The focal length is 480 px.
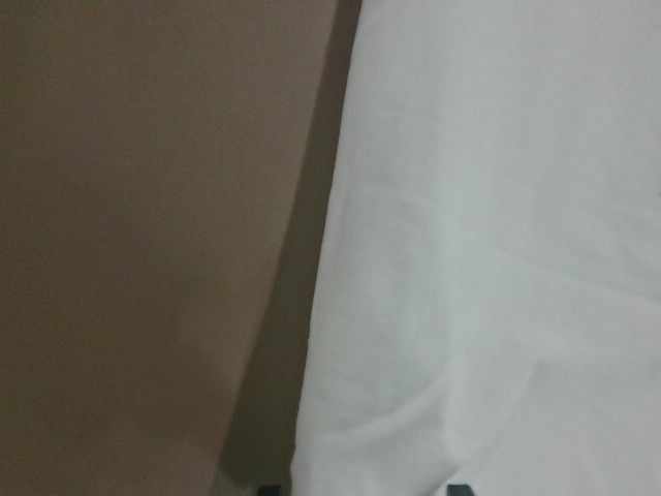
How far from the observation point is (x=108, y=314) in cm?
14.3

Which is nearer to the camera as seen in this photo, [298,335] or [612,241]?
[298,335]

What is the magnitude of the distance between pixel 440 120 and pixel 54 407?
6.05 inches

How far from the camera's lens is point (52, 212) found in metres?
0.138

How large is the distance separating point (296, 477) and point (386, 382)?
0.042m

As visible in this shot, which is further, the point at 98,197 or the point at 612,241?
the point at 612,241

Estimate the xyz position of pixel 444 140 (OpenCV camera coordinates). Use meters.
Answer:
(0.040, -0.039, 0.171)

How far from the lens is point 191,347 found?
0.150 metres

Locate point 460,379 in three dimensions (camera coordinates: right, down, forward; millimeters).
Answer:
(46, 46, 173)

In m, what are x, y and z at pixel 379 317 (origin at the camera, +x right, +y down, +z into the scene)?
(0.017, 0.023, 0.164)

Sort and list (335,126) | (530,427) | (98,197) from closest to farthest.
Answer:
1. (98,197)
2. (335,126)
3. (530,427)

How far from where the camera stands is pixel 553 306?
0.187m

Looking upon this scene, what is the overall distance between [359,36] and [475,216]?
0.075 meters

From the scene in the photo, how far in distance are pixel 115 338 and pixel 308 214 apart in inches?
2.78

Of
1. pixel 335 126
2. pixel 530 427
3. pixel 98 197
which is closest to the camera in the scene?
pixel 98 197

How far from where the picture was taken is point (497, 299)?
181mm

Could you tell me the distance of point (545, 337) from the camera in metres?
0.186

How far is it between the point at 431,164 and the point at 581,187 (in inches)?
2.65

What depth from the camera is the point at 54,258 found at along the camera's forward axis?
13.8 centimetres

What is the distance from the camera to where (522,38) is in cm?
18.0

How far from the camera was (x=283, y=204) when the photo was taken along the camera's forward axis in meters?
0.157

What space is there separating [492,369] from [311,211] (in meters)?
0.090
